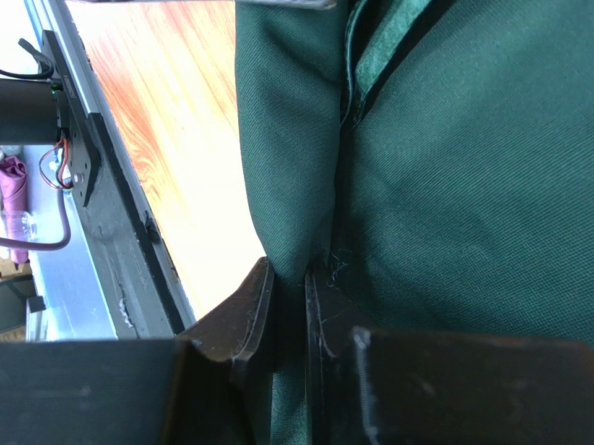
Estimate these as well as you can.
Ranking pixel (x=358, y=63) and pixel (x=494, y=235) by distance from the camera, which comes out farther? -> pixel (x=358, y=63)
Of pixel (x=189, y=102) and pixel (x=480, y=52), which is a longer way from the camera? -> pixel (x=189, y=102)
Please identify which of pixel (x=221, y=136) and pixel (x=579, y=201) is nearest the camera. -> pixel (x=579, y=201)
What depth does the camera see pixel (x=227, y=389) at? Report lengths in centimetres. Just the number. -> 5.1
